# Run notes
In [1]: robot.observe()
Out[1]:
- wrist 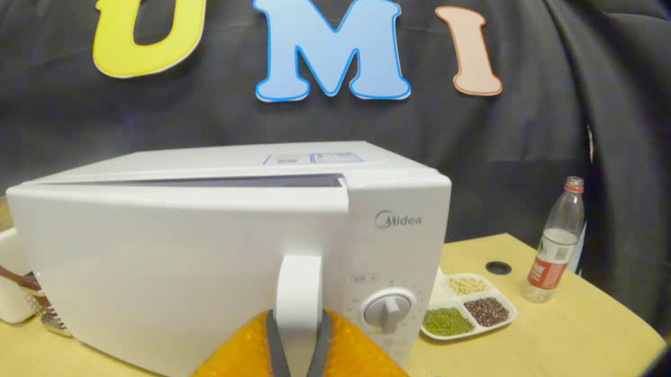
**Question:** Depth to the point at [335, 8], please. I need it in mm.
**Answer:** Around 570 mm

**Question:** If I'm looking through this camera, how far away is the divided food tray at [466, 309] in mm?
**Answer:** Around 384 mm

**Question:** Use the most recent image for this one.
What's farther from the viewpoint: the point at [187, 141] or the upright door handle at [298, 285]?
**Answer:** The point at [187, 141]

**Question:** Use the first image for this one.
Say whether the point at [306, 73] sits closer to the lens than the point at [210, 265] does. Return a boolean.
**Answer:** False

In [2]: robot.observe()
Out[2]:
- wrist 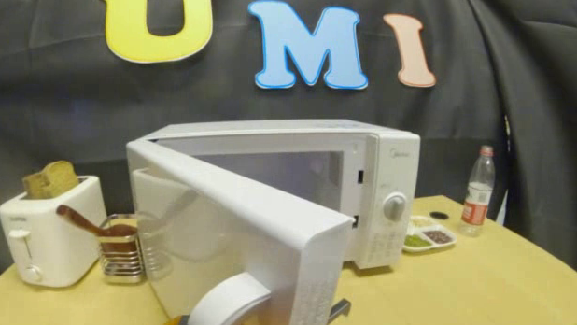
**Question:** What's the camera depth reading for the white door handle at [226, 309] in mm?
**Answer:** Around 113 mm

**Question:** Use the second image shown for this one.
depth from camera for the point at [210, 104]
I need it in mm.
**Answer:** Around 782 mm

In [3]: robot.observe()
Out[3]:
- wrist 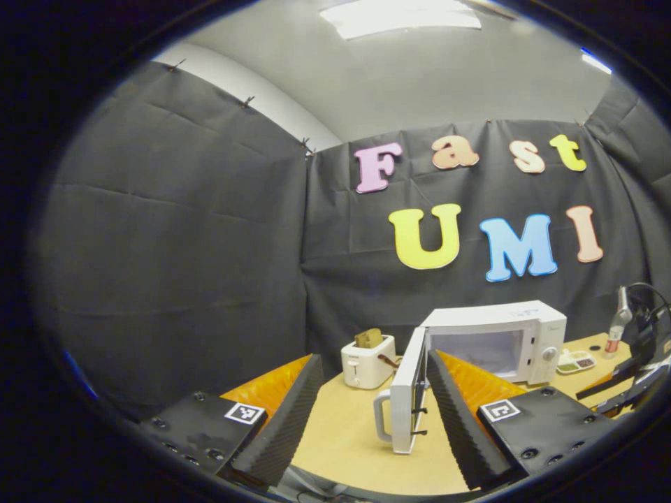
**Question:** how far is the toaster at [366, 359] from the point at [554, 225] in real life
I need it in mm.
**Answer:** Around 1073 mm

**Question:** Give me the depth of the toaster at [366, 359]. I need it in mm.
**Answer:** Around 629 mm

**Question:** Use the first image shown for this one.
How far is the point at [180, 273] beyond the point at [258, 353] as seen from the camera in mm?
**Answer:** Around 60 mm

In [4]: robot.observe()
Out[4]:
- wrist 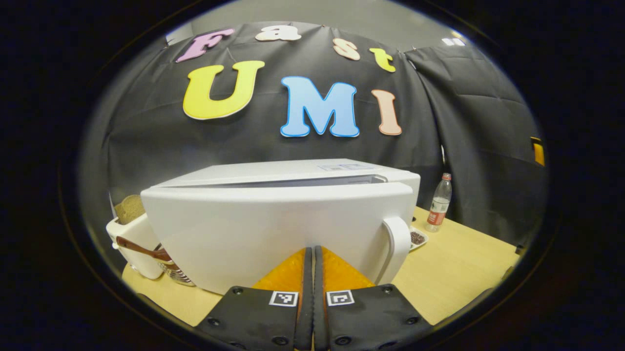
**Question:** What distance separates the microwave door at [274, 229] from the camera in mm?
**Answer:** Around 137 mm

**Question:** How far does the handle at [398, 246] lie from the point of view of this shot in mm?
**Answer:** Around 122 mm

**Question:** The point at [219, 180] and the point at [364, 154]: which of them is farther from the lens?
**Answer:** The point at [364, 154]

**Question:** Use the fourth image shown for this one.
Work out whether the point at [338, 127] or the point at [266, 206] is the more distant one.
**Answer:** The point at [338, 127]

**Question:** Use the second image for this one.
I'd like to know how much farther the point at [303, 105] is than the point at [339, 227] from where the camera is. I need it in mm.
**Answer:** Around 751 mm

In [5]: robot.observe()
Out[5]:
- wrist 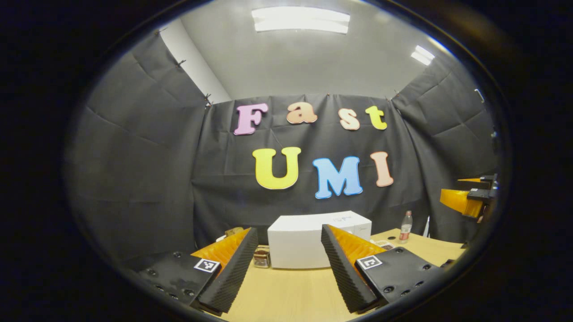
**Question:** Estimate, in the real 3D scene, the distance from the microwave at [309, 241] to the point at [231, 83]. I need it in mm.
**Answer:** Around 3266 mm

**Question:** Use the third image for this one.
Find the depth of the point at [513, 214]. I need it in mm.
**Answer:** Around 789 mm

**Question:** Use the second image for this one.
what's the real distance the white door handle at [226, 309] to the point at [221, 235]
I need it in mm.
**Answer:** Around 51 mm

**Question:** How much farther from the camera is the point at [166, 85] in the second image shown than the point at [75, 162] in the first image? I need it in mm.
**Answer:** 257 mm

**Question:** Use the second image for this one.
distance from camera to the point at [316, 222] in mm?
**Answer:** Around 120 mm

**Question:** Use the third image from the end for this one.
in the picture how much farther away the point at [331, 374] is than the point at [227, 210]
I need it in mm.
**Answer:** Around 205 mm

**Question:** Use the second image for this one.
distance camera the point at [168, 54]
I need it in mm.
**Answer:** Around 718 mm

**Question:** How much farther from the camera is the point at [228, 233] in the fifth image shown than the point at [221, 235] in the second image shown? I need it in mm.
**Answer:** 437 mm

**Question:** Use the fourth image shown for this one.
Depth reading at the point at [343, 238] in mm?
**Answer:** Around 148 mm

